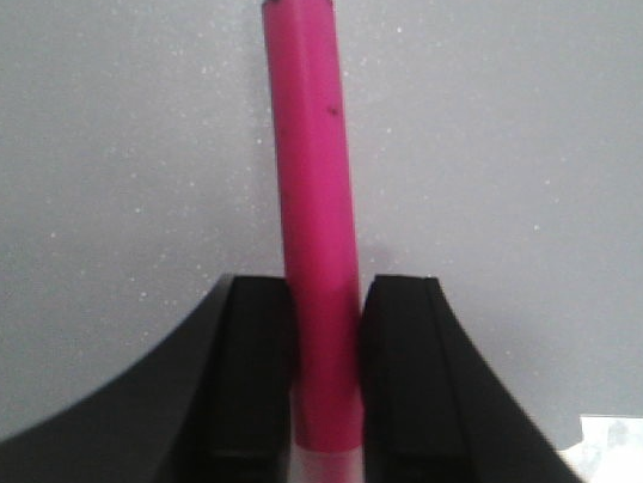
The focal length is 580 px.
Q: Is pixel (472, 358) less than 200 mm out from the lens?
A: Yes.
Q: what is distance between pixel (183, 380) and pixel (521, 299)
In mm, please.
A: ~68 mm.
Q: Pixel (183, 380) and pixel (204, 142): which is further from the camera?
A: Pixel (204, 142).
Q: Guess how far pixel (521, 299) is from the lens. In mm, please.
A: ~116 mm.
Q: Which object has the greater depth, pixel (438, 322) or pixel (111, 408)?
A: Pixel (438, 322).
Q: Can you measure pixel (472, 358) to pixel (111, 408) (mm)?
A: ~52 mm.
Q: Depth reading at pixel (625, 464) (mm)?
A: ~121 mm.
